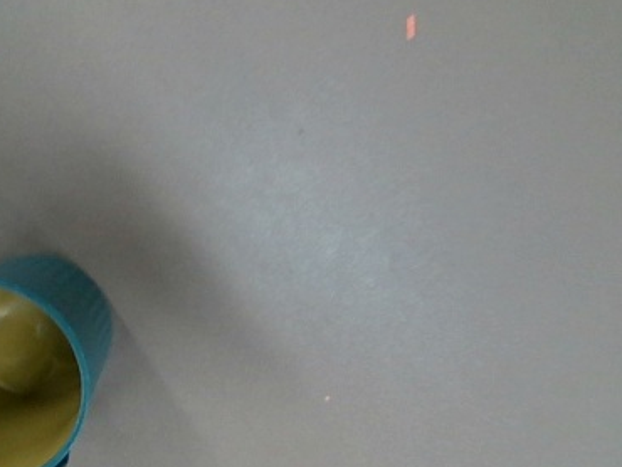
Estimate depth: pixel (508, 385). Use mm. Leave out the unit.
356
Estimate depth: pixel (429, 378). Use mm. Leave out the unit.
348
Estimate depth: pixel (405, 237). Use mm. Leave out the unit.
340
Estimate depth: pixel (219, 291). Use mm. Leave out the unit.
327
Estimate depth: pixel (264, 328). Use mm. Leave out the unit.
332
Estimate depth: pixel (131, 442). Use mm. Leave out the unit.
325
